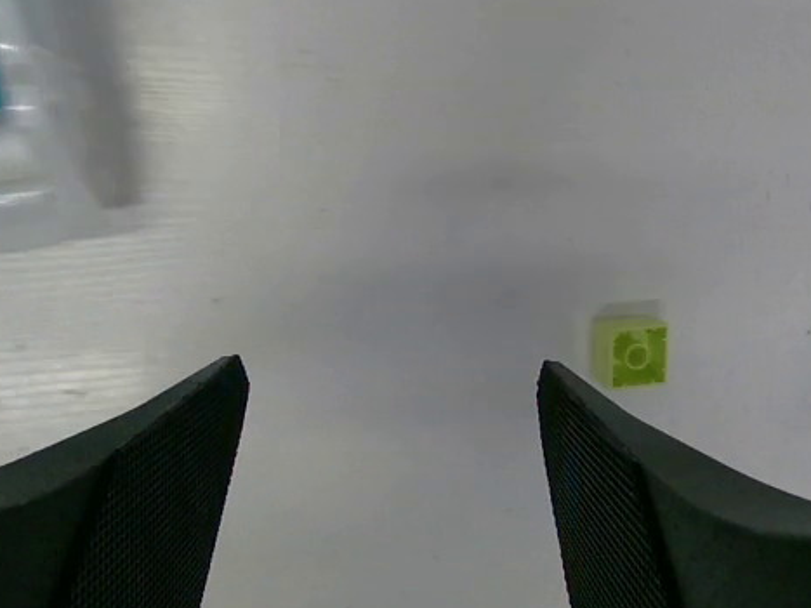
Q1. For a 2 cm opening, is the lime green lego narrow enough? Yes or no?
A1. no

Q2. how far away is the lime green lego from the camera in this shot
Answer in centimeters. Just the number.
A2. 34.7

